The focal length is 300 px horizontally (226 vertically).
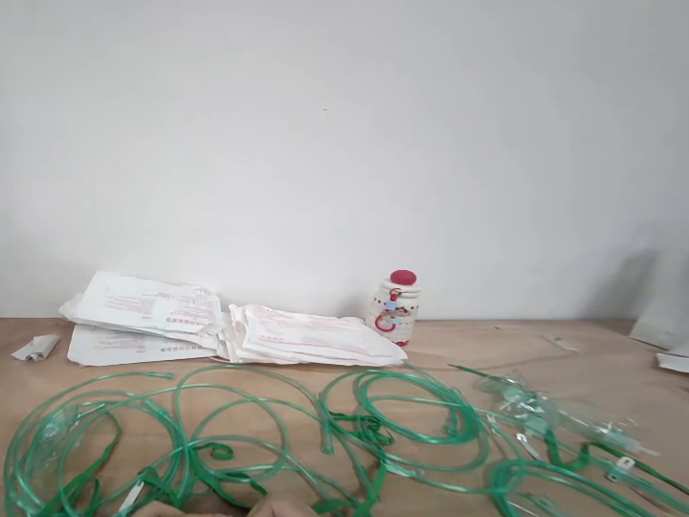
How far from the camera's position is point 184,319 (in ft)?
1.44

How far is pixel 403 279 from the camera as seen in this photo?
632 mm

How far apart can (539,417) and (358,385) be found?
0.694ft

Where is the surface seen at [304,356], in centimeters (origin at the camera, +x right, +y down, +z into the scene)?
(-5.9, 19.4, 48.0)

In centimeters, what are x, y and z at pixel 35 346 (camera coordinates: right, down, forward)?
(-47.5, 19.9, 34.4)

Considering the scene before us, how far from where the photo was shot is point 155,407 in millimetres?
329

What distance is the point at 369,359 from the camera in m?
0.52

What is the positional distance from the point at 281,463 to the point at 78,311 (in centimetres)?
36.0

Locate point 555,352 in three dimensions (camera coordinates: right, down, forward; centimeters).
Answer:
(34.6, 22.5, 78.5)

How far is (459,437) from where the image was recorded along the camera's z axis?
467 mm

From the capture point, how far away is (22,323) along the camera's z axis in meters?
0.41

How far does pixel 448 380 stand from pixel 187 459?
16.98 inches

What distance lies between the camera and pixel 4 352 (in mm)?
317

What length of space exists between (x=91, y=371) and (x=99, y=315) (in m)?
0.11

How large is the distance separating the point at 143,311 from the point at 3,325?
329 millimetres

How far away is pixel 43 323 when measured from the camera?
16.58 inches

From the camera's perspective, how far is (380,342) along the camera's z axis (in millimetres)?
584

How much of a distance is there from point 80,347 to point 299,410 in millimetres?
342
